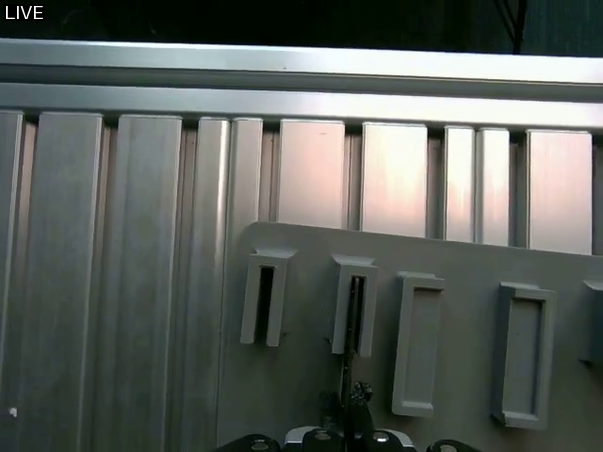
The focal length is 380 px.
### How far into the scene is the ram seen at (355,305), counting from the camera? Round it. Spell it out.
Six inches

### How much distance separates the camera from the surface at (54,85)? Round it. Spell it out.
Seven inches

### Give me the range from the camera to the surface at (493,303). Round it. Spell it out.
Six inches

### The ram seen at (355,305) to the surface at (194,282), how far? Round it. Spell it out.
Three inches

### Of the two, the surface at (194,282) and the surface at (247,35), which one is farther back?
The surface at (247,35)

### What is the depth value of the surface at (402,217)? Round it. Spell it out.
Seven inches

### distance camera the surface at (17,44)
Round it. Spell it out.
Seven inches

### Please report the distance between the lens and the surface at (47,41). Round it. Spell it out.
Seven inches

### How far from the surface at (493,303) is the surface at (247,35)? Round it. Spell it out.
Forty inches

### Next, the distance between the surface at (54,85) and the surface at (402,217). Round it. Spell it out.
Seven inches

